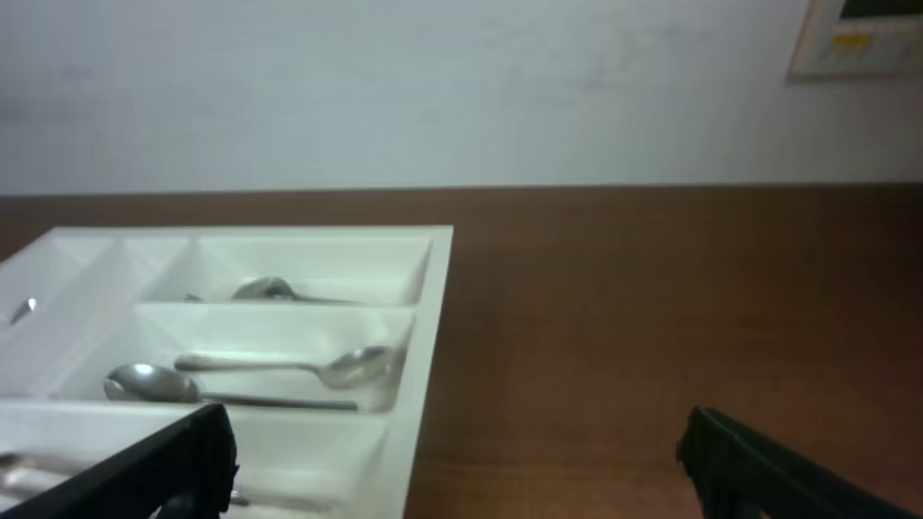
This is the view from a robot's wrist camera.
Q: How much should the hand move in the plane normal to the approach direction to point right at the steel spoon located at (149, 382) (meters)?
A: Left: 0.238 meters; down: 0.164 meters.
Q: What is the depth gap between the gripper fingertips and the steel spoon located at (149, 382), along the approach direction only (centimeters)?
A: 21.1 centimeters.
